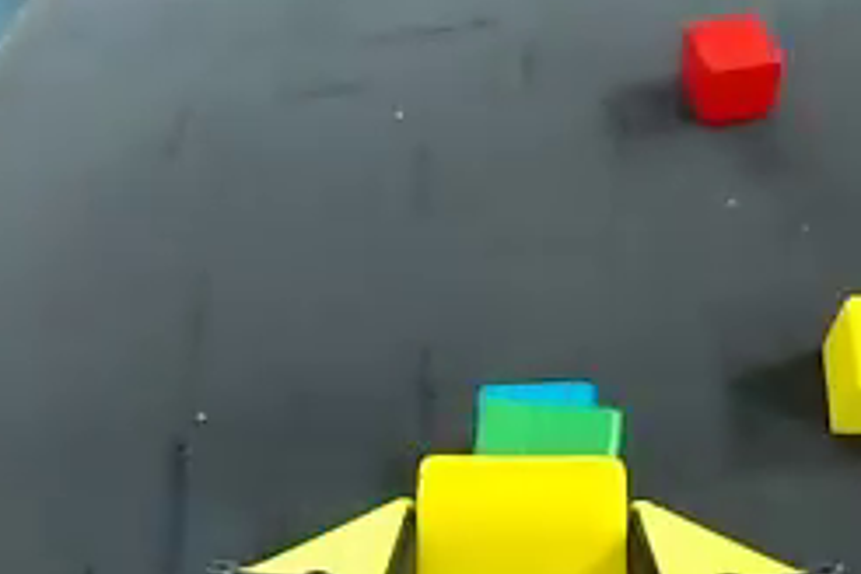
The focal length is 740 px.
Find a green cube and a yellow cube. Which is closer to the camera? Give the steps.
Green cube: pixel (512, 428), depth: about 15.2 cm
Yellow cube: pixel (523, 533), depth: about 9.8 cm
Depths: 9.8 < 15.2
Answer: yellow cube
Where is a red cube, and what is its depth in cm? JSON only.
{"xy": [733, 61], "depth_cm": 26.2}
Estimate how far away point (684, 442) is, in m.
0.207
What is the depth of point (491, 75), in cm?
31.4
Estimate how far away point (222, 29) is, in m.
0.360
